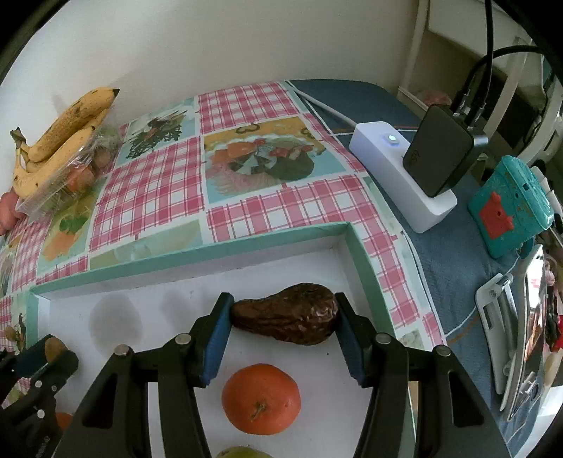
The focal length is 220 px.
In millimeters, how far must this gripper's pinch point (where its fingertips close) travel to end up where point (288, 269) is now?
20

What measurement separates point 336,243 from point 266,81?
0.298 meters

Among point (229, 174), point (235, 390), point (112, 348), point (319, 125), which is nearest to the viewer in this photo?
point (235, 390)

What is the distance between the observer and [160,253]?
13.7cm

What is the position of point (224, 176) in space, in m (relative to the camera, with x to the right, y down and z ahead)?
(-0.046, -0.054, 0.167)

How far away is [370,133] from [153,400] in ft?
0.895

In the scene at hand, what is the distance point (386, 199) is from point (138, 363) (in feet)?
0.653

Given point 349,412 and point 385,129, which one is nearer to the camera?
point 349,412

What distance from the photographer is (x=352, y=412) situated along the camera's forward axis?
0.306ft

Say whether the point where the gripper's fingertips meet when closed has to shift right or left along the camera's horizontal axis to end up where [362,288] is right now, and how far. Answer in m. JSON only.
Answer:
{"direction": "right", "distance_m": 0.045}

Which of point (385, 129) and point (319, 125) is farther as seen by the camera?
point (319, 125)

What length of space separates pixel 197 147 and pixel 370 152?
0.561 ft

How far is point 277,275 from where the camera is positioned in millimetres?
132

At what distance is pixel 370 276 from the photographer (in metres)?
0.107

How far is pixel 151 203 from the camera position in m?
0.156

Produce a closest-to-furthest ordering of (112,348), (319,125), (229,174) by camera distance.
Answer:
(112,348)
(229,174)
(319,125)

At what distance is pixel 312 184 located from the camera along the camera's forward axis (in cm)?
15.9

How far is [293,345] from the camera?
0.114 m

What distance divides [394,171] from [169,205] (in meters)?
0.183

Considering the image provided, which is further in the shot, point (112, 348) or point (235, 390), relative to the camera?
point (112, 348)

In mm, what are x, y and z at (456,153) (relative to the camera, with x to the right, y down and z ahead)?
(113, -57, 95)

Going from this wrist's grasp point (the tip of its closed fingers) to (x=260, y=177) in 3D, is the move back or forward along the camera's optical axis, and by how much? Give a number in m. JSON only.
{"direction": "forward", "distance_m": 0.035}

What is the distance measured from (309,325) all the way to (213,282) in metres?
0.068

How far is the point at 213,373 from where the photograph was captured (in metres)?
0.071

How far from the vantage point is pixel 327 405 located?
0.318ft

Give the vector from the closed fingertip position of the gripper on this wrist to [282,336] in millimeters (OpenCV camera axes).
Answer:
(0, 10, -30)

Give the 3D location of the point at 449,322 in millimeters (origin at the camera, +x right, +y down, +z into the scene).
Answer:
(128, 60, 118)
